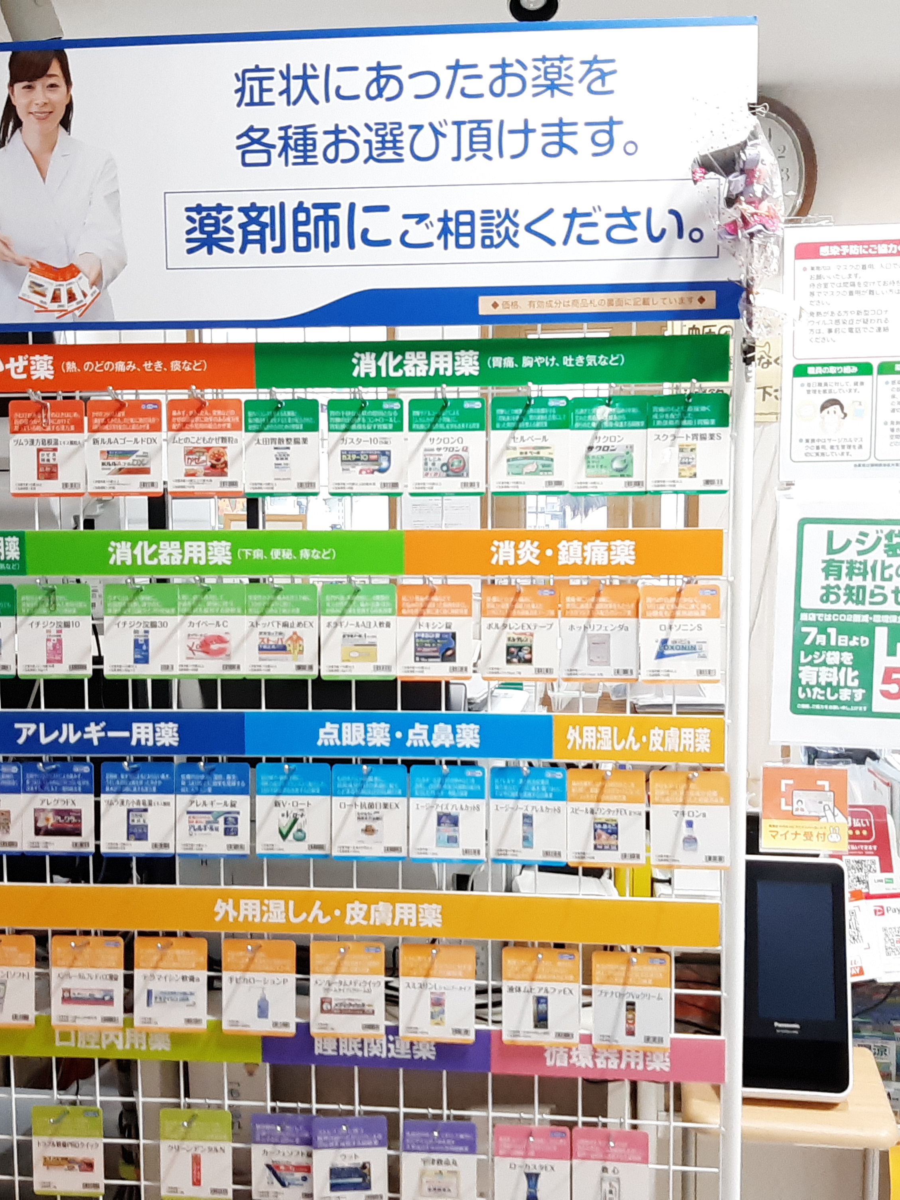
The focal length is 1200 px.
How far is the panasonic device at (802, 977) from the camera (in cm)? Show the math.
Edge pixels: (799, 858), (796, 1099)
Actual span ≈ 28.9 cm
Apparent span = √((799 − 796)² + (1099 − 858)²) = 241 px
Distance from the camera = focal length × actual span ÷ apparent span = 1200 × 28.9 ÷ 241 = 143.9 cm
